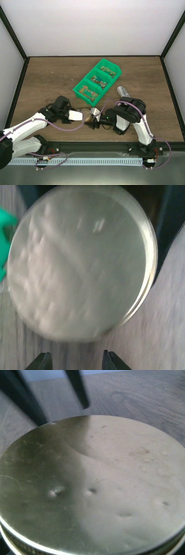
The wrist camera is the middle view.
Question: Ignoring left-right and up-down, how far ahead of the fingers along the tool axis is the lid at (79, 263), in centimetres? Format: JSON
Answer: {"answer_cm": 1.8}

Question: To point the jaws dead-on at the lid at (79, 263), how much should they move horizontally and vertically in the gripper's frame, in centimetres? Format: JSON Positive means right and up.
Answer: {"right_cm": 0.1, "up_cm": 4.9}

